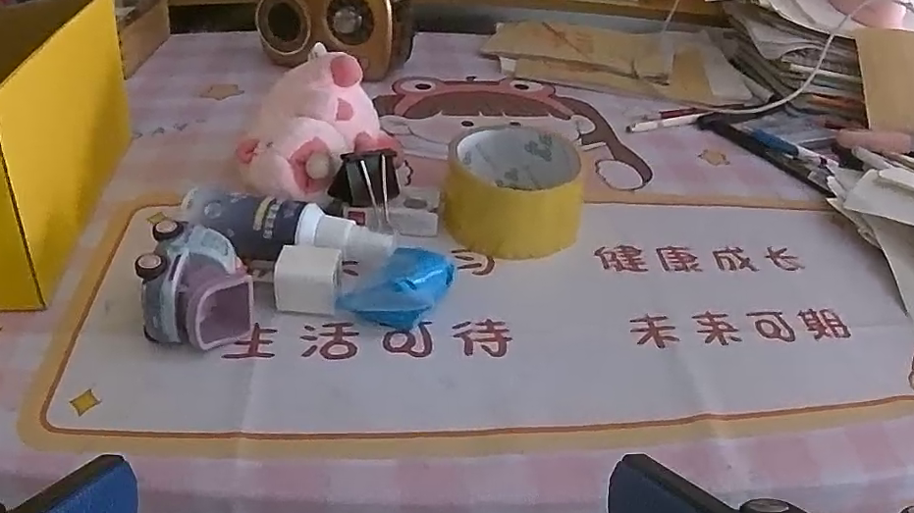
Would a 1.3 cm slot accommodate the white cube at x=306, y=279 widthwise?

No.

Give a pixel on the black binder clip, and its distance along the optical axis in centimetres.

x=365, y=178, 39 cm

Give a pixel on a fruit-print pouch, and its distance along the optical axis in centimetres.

No fruit-print pouch visible.

Give a pixel on a blue wrapper, and its distance along the optical axis in centimetres.

x=403, y=295, 33 cm

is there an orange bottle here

No.

